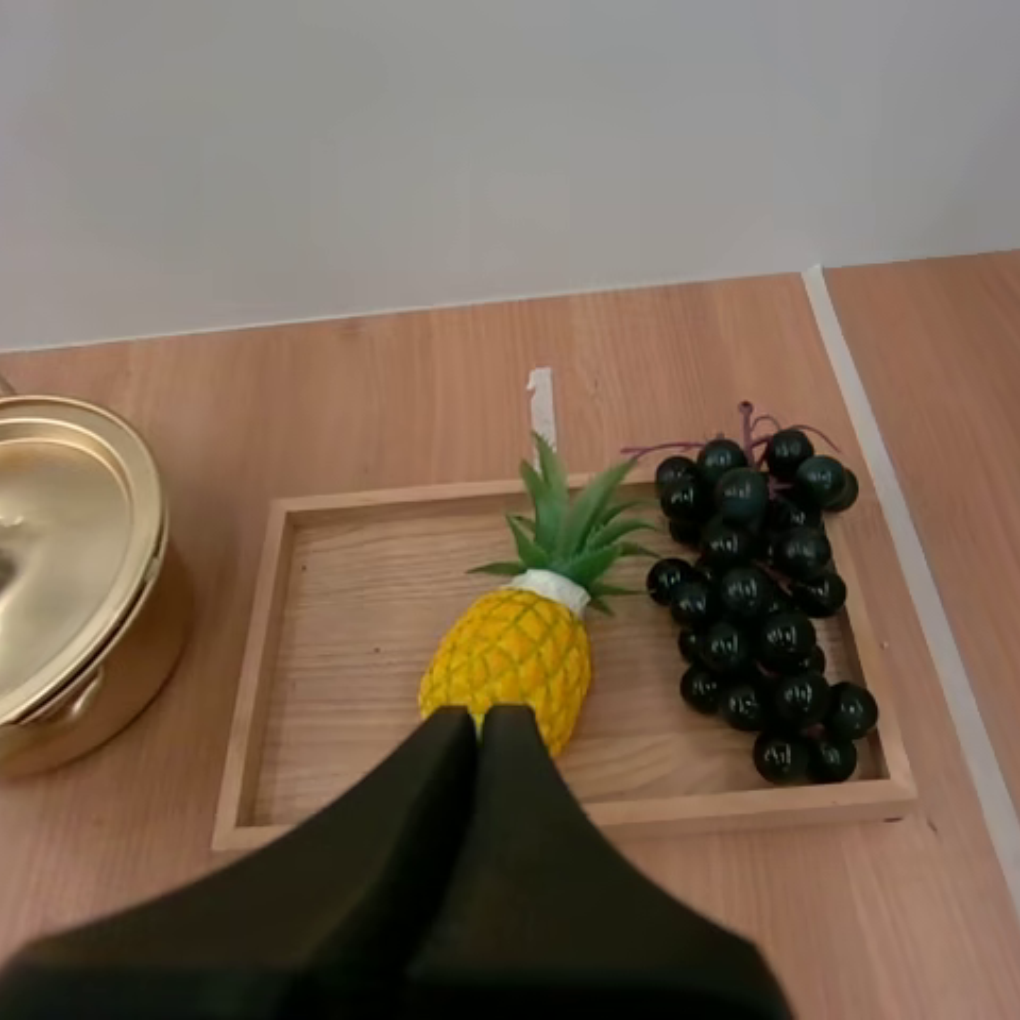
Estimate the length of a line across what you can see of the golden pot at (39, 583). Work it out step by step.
Real size ≈ 16.4 cm
Edge pixels: (40, 396), (40, 770)
Size in pixels = 770 − 396 = 374 px
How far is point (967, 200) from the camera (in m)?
0.457
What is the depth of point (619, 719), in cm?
33.8
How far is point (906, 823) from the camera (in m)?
0.315
